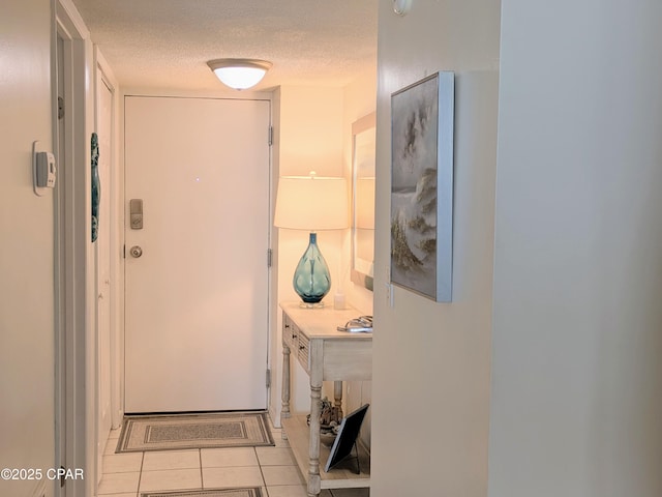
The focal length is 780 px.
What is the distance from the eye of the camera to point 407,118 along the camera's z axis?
207 centimetres

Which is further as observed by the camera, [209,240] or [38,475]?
[209,240]

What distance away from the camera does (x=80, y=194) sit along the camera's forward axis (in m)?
3.07

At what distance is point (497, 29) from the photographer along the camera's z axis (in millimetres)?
1576

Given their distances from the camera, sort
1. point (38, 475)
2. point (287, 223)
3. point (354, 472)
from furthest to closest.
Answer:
point (287, 223)
point (354, 472)
point (38, 475)

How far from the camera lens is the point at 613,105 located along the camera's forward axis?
161cm

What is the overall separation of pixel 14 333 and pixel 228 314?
126 inches

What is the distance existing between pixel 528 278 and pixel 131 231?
12.3 ft

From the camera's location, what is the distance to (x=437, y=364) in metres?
1.92

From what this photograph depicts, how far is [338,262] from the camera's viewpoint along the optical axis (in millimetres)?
4785

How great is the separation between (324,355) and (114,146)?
1973 millimetres

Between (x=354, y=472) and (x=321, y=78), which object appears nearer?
(x=354, y=472)

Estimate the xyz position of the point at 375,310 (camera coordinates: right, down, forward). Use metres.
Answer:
(0.14, 0.20, 2.51)

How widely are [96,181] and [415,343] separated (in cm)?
193

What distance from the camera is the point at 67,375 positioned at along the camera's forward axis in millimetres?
3080

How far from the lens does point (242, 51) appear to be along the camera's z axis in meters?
3.66

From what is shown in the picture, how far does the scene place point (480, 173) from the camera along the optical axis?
1662 millimetres

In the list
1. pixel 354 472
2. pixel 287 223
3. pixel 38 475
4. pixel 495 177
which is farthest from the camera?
pixel 287 223

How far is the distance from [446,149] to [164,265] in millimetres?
3452

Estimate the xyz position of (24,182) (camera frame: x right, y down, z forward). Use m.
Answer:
(-0.76, -0.16, 1.95)

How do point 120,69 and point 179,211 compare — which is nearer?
point 120,69

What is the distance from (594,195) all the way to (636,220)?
0.38ft

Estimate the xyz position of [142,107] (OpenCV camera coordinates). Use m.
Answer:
(-1.18, -0.88, 4.90)
